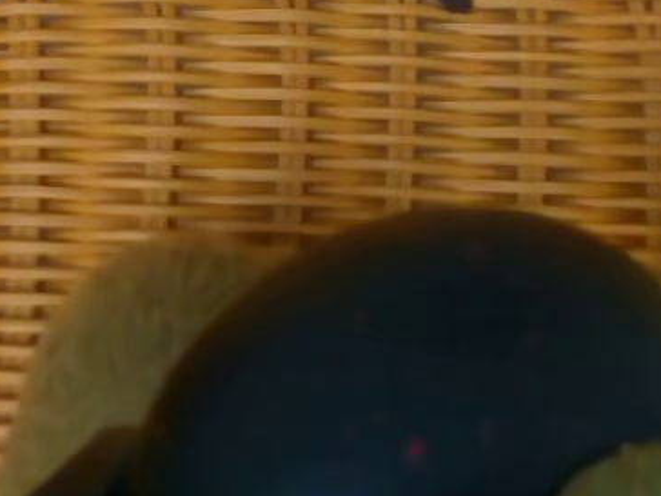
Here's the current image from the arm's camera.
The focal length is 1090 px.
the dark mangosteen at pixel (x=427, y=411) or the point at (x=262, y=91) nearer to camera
The dark mangosteen at pixel (x=427, y=411)
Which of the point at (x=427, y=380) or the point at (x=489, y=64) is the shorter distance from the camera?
The point at (x=427, y=380)
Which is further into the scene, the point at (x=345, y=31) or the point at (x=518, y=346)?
The point at (x=345, y=31)
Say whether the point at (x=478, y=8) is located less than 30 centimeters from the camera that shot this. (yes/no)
Yes
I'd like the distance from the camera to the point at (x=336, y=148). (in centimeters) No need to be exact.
21 centimeters
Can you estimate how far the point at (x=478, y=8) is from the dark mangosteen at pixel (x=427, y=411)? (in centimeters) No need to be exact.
14 centimeters
